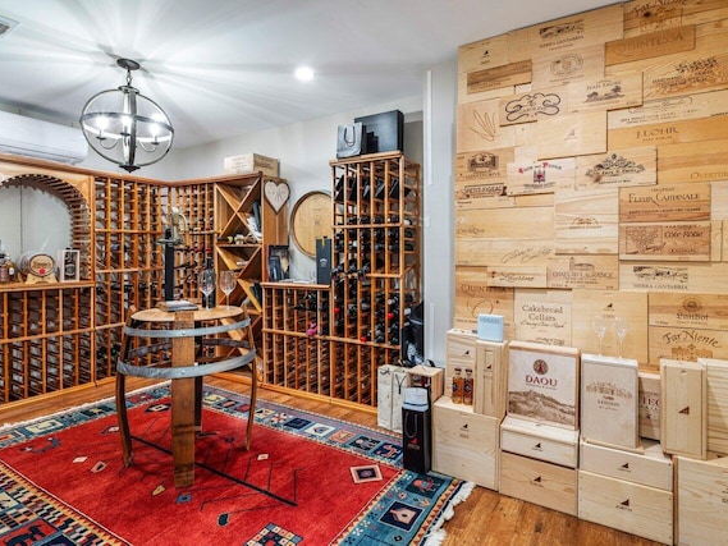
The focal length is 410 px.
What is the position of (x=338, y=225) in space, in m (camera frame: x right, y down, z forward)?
(-0.22, -0.40, 3.52)

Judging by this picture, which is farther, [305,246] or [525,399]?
[305,246]

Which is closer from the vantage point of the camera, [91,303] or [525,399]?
[525,399]

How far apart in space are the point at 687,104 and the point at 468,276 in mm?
1433

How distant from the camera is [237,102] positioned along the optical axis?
12.2 feet

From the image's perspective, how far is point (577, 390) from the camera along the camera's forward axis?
220 centimetres

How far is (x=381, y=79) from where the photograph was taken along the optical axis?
10.8ft

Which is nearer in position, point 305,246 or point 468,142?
point 468,142

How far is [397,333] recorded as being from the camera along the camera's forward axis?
3.27m

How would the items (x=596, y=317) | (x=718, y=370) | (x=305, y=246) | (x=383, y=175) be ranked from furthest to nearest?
(x=305, y=246)
(x=383, y=175)
(x=596, y=317)
(x=718, y=370)

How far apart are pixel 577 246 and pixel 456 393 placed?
3.63 feet

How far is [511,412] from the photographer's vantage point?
2365 millimetres

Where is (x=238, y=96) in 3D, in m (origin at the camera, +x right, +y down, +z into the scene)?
(-1.09, -1.53, 3.58)

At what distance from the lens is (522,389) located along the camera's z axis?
7.65ft

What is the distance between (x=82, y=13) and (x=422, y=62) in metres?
2.11

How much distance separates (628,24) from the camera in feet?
7.38

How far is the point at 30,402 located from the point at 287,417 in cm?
227

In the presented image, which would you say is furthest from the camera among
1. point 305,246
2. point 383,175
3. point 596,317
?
point 305,246

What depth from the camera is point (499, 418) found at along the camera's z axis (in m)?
2.27

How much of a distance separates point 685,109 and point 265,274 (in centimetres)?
333

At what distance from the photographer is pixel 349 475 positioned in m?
2.38

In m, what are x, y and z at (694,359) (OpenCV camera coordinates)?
(1.68, 0.44, 2.13)

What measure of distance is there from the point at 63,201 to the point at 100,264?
2.35 ft
